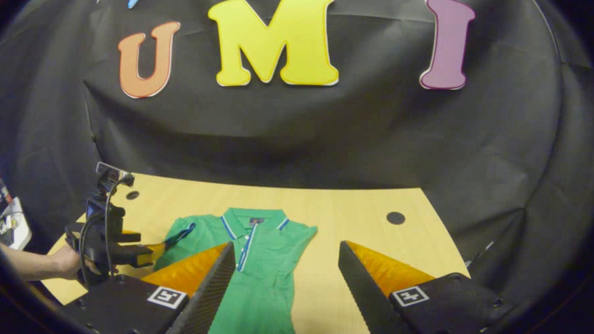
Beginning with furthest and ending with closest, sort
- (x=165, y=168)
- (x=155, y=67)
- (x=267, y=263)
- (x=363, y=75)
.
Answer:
(x=165, y=168)
(x=155, y=67)
(x=363, y=75)
(x=267, y=263)

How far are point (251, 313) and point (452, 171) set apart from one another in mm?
690

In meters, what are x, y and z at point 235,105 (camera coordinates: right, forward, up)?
(-0.175, 0.565, 0.199)

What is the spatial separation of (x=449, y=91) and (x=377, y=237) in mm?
472

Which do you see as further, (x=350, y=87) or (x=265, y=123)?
(x=265, y=123)

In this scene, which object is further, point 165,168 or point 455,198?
point 165,168

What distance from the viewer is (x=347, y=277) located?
0.413ft

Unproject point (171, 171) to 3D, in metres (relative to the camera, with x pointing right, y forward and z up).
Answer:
(-0.503, 0.757, -0.030)

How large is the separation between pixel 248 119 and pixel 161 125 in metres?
0.35

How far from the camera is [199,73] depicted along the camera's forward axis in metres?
0.52

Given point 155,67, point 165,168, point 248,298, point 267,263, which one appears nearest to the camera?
point 248,298

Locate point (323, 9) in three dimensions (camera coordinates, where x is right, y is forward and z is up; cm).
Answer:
(7.2, 37.6, 42.7)

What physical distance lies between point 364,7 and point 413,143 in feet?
1.45

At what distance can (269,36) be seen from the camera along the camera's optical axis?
0.44m

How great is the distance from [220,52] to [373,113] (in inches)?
18.09

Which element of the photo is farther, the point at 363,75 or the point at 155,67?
the point at 155,67

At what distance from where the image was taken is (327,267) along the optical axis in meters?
0.40

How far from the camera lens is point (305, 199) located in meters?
0.61

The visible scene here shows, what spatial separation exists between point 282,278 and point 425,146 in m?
0.54

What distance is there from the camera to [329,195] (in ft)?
2.05

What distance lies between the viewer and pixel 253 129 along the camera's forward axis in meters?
0.60

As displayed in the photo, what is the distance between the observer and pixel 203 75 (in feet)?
1.73

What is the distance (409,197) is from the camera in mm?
597
